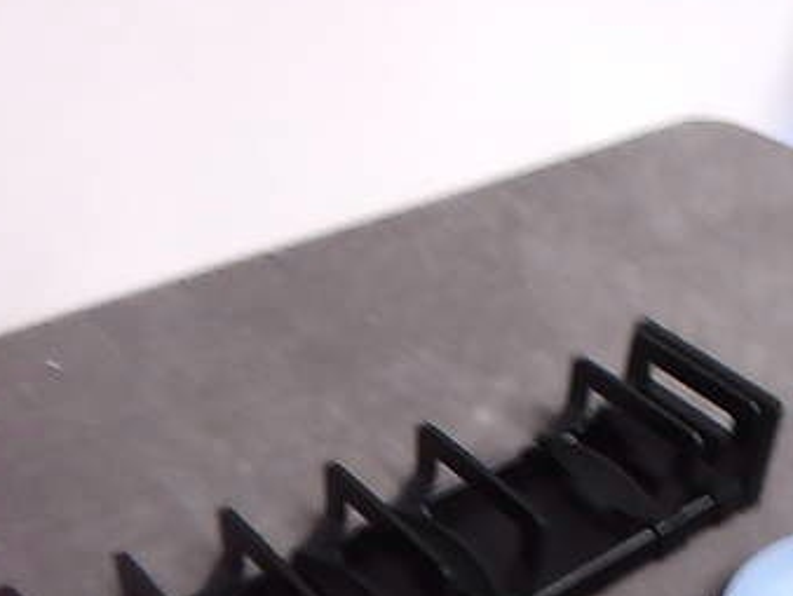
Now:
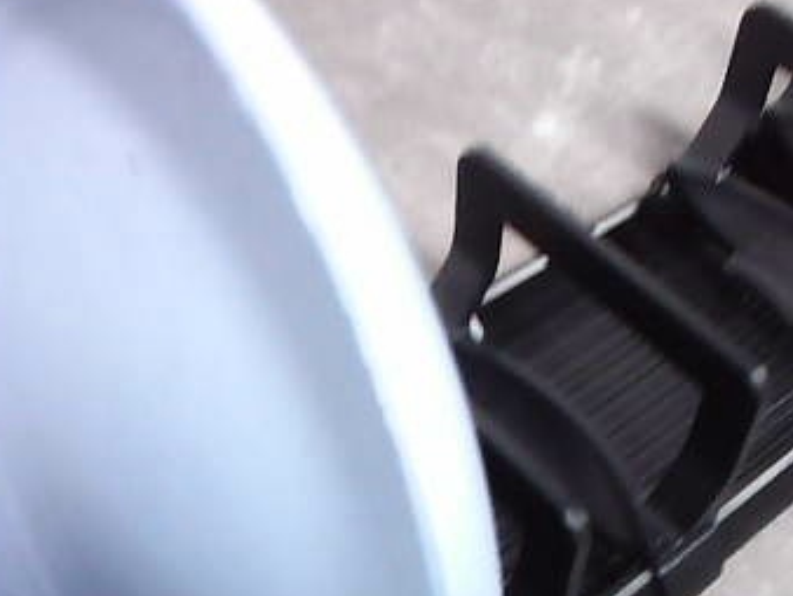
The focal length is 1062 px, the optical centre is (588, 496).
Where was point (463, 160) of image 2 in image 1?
[420, 428]
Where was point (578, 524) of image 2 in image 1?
[449, 570]
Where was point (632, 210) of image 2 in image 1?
[519, 456]
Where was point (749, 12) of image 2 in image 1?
[577, 361]
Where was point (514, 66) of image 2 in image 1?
[469, 384]
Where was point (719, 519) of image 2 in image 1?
out of view
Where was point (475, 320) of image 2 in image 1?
[426, 505]
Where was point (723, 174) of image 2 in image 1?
[568, 438]
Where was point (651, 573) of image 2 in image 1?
out of view
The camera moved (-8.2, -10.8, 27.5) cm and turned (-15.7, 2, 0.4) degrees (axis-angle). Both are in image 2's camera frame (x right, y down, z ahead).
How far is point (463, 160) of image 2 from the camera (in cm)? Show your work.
Match in image 1: (420, 428)
Lens distortion: small
With the camera's turn undone = (420, 428) rotated by (15.7, -2, -0.4) degrees = (369, 123)
Shift in x = 369 − 463 = -94 px
Pixels from centre = 369 − 588 = -219 px
Depth = (focal length × move right − pixels from centre × move ahead) / shift = (1062 × (-8.2) − (-219) × 27.5) / (-94) = (-8708.4 − (-6022.5)) / (-94) = -2685.9 / (-94) = 28.6 cm
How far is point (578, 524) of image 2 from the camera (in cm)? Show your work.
Match in image 1: (449, 570)
Lens distortion: small
With the camera's turn undone = (449, 570) rotated by (15.7, -2, -0.4) degrees = (407, 277)
Shift in y = 277 − 524 = -247 px
Pixels from centre = 277 − 496 = -219 px
Depth = (focal length × move down − pixels from centre × move ahead) / shift = (1062 × (-10.8) − (-219) × 27.5) / (-247) = (-11469.6 − (-6022.5)) / (-247) = -5447.1 / (-247) = 22.1 cm
